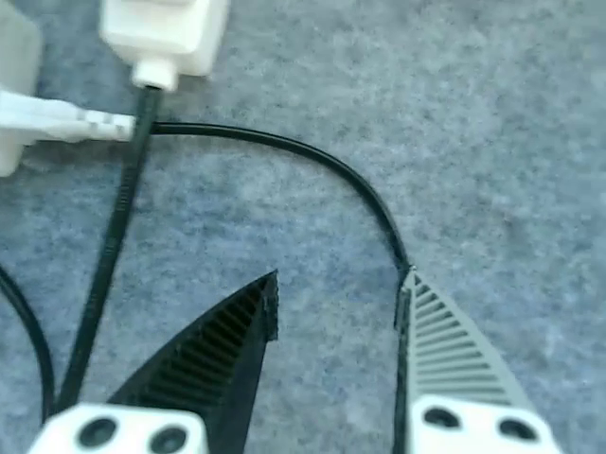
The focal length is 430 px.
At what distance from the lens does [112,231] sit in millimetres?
129

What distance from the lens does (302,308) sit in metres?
0.132

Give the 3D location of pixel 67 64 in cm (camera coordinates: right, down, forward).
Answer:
(-7.5, -5.2, 13.7)

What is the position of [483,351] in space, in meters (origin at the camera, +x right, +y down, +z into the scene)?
(0.039, 0.027, 0.092)

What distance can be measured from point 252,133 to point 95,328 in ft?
0.253

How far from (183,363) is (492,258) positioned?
94 mm

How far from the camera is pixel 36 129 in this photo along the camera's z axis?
11.8 centimetres

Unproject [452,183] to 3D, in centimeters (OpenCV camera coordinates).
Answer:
(4.6, -1.3, 13.1)

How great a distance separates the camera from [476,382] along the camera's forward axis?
0.084 meters

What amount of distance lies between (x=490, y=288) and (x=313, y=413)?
0.217 feet

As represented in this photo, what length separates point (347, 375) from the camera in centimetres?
13.2

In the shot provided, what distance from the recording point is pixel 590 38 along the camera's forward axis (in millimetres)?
131

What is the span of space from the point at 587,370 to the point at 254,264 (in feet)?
0.348

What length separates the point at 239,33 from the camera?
135mm

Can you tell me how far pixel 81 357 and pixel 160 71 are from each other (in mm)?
88

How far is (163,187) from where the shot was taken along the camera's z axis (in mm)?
135

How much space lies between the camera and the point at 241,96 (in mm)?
134

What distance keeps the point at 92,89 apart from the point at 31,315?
0.074m
